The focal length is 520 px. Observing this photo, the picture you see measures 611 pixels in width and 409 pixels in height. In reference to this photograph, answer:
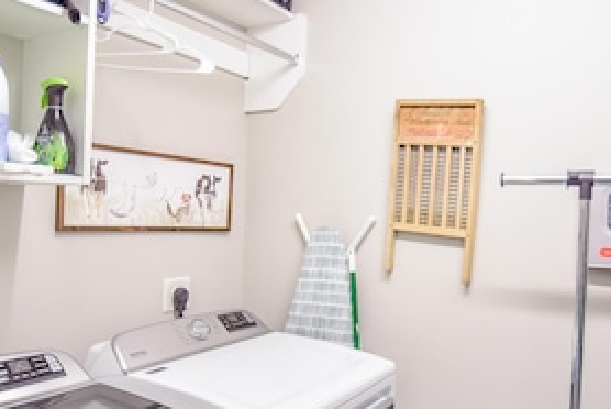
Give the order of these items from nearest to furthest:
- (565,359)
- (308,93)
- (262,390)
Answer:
(262,390), (565,359), (308,93)

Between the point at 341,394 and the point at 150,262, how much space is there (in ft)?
3.09

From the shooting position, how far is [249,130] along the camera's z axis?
244 centimetres

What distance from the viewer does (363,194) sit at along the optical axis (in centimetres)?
212

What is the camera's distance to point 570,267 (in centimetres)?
168

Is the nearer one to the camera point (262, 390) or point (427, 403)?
point (262, 390)

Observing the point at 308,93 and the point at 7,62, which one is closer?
the point at 7,62

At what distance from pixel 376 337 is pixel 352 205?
55cm

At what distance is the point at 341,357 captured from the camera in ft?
5.67

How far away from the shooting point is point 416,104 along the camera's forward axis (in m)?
1.98

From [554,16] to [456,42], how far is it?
1.15ft

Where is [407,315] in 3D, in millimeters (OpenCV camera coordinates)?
(414, 440, 2000)

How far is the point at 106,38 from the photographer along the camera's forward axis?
175 cm

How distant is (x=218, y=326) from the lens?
1.85m

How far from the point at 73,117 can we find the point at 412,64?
1232 millimetres

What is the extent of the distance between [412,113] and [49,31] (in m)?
1.23

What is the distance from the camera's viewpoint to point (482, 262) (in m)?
1.85

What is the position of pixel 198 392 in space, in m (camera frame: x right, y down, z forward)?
(-0.26, 0.48, 1.34)

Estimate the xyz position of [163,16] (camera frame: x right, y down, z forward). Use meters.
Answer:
(-0.52, -0.71, 2.03)

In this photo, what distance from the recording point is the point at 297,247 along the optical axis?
2285 mm

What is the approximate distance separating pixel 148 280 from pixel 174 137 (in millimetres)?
564

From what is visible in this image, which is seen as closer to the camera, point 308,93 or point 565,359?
point 565,359

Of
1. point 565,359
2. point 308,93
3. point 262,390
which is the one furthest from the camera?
point 308,93
